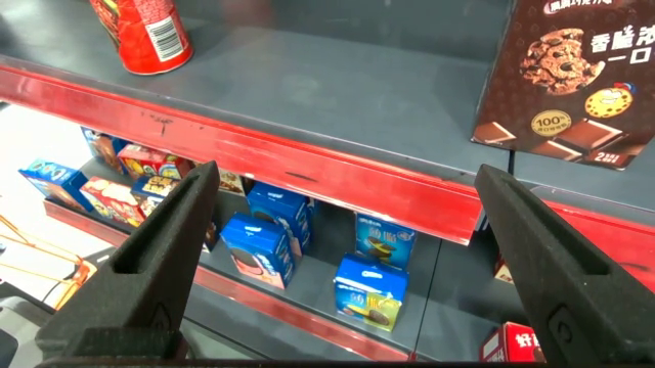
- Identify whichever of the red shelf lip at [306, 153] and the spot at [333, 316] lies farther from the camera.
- the spot at [333, 316]
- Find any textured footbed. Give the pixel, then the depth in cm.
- can't see any textured footbed
